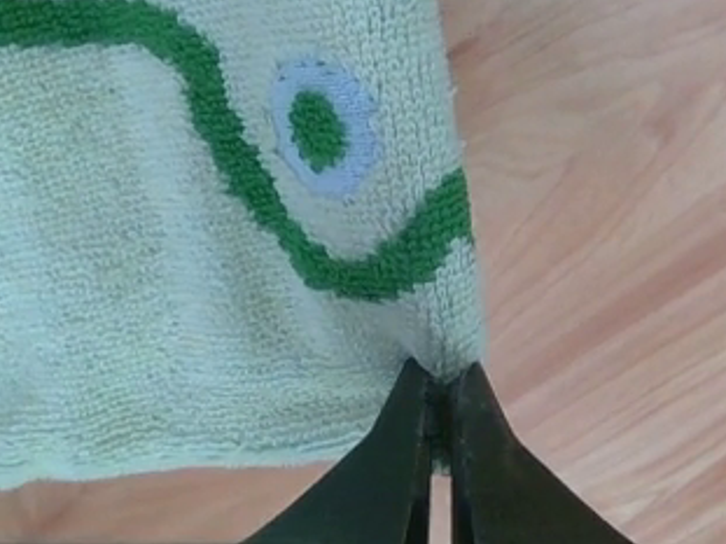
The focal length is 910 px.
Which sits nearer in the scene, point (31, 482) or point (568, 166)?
point (568, 166)

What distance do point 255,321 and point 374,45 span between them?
6.1 centimetres

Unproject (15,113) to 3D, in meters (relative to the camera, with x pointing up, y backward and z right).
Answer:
(0.027, -0.160, -0.059)

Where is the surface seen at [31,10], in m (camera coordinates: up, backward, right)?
(0.042, -0.152, -0.053)

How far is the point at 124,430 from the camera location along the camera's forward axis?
0.193 m

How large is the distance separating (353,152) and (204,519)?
11.4 cm

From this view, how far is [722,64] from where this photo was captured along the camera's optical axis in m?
0.175

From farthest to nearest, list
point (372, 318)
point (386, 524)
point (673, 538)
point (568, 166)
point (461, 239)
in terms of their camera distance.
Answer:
point (673, 538)
point (568, 166)
point (372, 318)
point (461, 239)
point (386, 524)

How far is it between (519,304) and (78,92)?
0.326 feet

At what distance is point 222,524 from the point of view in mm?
224

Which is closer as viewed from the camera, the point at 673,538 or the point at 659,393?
the point at 659,393

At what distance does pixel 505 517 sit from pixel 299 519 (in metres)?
0.019

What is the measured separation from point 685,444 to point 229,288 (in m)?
0.123

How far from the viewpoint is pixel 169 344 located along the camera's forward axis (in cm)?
18.3

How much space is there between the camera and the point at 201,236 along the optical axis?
0.172 m

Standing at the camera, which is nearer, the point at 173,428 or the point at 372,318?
the point at 372,318

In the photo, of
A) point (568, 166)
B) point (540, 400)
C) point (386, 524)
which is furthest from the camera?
point (540, 400)

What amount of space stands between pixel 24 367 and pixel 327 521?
11.6cm

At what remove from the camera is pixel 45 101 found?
160 millimetres

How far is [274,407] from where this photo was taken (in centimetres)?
18.6

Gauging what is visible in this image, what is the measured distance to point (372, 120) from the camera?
145 millimetres

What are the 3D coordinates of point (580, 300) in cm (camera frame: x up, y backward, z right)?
(-0.6, -20.0, 4.8)

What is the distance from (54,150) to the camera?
16.4cm
